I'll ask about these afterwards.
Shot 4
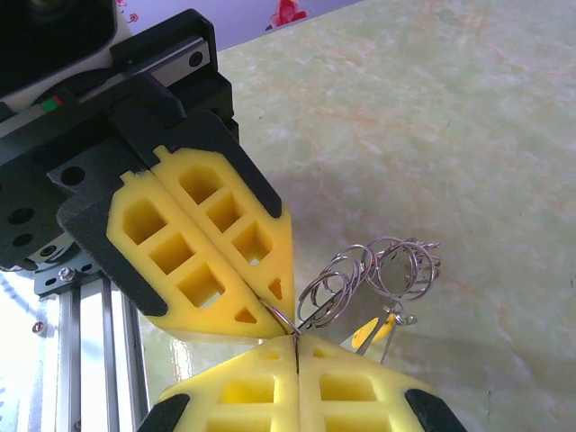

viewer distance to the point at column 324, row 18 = 54.8 cm
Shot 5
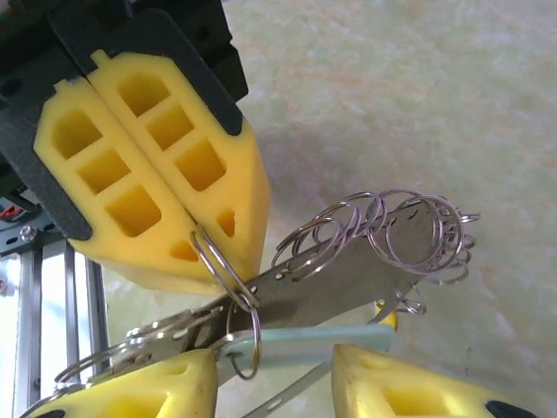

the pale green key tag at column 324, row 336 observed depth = 9.8 cm
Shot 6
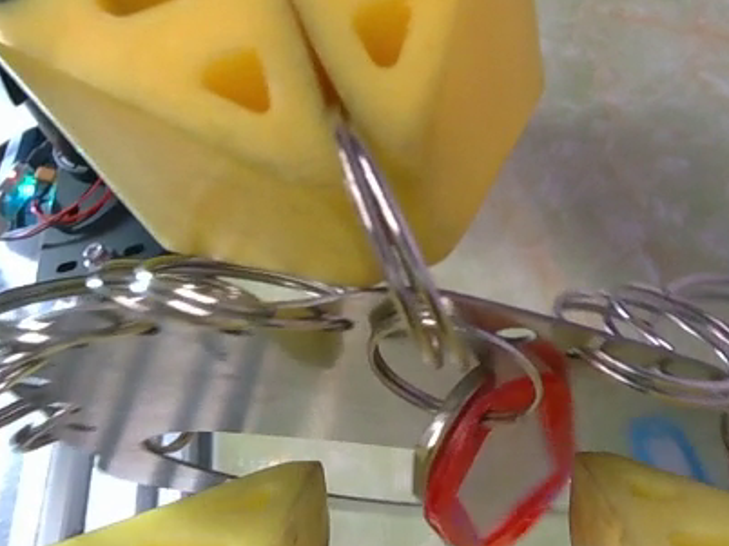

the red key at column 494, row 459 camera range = 8.9 cm
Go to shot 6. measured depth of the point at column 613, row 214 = 31.4 cm
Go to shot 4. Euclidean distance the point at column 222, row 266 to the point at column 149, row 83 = 5.9 cm
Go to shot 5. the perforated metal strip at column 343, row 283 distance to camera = 10.8 cm
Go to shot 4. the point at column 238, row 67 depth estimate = 50.6 cm
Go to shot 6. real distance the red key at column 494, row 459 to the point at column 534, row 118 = 30.1 cm
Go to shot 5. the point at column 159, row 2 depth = 12.4 cm
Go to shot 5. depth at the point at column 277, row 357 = 9.7 cm
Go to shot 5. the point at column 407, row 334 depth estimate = 25.5 cm
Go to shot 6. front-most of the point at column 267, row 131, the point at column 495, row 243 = the point at column 267, row 131
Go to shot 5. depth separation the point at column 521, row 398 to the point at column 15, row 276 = 9.7 cm
